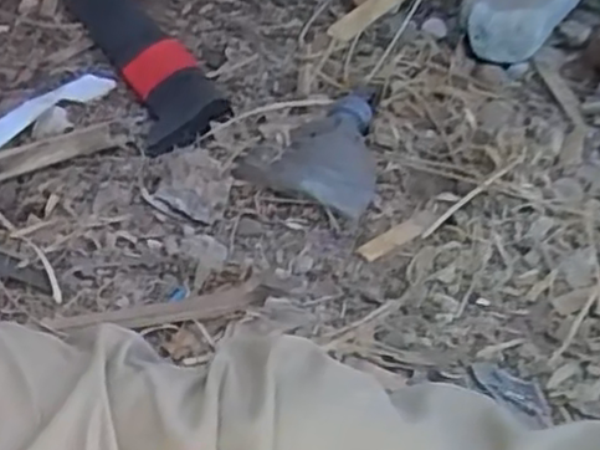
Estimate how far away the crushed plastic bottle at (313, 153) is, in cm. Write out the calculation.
Opposite edges: (238, 172), (376, 172)
Real size ≈ 11.0 cm
Apparent size = 376 - 238 = 138 px
Focal length ≈ 830 px
Distance = focal length × real size / apparent size = 830 × 11.0 / 138 = 66.2 cm
